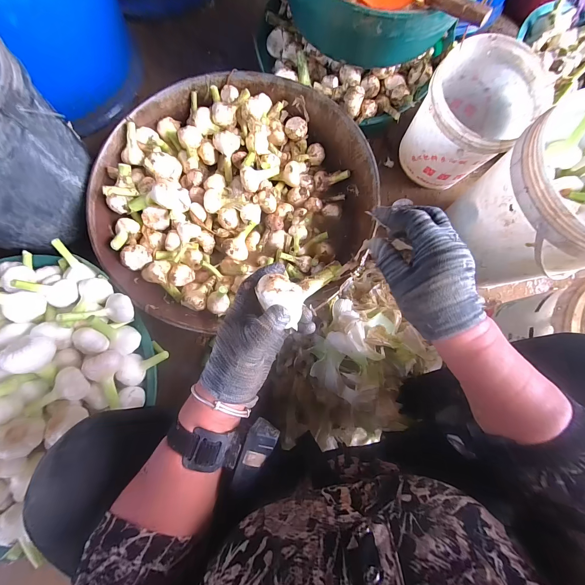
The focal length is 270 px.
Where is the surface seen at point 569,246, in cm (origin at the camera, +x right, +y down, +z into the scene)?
(46.1, -7.7, 44.4)

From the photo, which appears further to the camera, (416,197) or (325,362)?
(416,197)

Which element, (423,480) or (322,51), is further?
(322,51)

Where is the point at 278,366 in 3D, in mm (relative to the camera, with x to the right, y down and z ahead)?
(-37, 194, 697)

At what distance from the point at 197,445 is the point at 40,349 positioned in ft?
1.17

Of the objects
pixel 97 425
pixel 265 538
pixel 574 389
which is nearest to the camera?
pixel 265 538

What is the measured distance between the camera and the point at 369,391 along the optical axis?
514 mm

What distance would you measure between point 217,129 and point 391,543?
0.78 metres

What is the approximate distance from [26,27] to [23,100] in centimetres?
31.0

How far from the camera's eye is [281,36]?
71.4cm

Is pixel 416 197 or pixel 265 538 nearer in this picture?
pixel 265 538

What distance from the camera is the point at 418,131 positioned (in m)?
0.70

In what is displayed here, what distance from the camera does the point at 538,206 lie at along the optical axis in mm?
447

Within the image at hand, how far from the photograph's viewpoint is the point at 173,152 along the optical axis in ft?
2.27

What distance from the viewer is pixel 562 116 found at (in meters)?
0.54

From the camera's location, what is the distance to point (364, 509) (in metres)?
0.23

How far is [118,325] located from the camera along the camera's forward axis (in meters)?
0.53

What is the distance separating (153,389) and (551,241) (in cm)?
78.3

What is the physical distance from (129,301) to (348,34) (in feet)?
2.38

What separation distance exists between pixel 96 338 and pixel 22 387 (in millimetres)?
125

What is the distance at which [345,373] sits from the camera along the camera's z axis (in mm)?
544

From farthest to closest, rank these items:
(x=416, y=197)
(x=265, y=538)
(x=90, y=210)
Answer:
1. (x=416, y=197)
2. (x=90, y=210)
3. (x=265, y=538)

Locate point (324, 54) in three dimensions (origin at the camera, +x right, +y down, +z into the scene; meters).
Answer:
(0.079, -0.598, 0.668)
